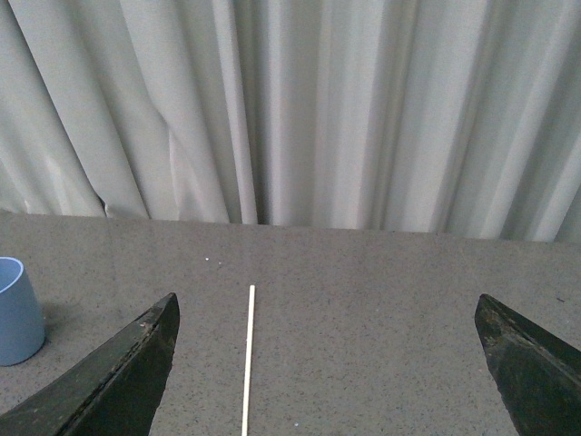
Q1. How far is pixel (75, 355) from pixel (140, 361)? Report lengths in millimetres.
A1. 429mm

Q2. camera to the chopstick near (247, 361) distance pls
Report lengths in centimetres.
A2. 42cm

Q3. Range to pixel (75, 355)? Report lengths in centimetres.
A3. 42cm

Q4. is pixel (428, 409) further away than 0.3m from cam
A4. yes

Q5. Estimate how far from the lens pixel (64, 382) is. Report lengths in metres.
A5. 0.07m

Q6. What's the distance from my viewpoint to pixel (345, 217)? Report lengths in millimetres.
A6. 676mm

